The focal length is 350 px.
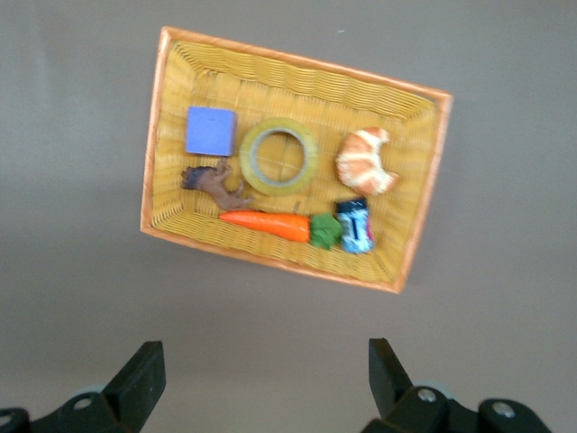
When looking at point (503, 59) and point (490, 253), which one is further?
point (490, 253)

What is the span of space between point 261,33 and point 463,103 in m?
0.32

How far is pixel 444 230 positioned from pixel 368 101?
0.24 metres

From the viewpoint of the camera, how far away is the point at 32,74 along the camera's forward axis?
20.95 inches

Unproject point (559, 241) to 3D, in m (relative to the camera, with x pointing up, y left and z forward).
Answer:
(-0.037, -0.426, 0.548)

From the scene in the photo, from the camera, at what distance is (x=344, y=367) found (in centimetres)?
59.6

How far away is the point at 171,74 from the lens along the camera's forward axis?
47.4 centimetres

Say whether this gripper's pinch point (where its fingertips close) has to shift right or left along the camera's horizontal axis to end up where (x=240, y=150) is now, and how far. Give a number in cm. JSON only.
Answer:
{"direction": "left", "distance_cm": 6.2}

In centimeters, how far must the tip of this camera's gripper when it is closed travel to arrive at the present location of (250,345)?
46.3

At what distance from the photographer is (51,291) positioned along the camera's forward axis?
1.938 feet

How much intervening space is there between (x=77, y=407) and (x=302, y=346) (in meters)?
0.52

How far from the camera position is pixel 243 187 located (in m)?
0.55

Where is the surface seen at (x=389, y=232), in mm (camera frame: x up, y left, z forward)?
(-22, -153, 539)

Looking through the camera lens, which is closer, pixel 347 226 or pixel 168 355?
pixel 347 226

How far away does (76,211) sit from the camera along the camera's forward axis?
0.57 m

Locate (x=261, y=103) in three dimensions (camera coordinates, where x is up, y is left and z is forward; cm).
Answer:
(17.2, 4.5, 52.4)

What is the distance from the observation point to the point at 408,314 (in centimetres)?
57.7

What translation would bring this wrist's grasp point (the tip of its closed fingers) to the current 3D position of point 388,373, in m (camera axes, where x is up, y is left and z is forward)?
(0.006, -0.044, -0.044)

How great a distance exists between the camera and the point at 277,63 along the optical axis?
464 millimetres

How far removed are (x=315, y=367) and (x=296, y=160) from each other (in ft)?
1.16

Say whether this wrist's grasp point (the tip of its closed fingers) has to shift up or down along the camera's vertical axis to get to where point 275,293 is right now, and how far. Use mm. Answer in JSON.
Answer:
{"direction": "down", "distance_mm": 66}

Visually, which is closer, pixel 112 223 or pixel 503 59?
pixel 503 59

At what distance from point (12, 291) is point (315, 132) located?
0.58 m

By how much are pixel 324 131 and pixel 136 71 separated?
300 millimetres

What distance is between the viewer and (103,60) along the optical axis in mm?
527
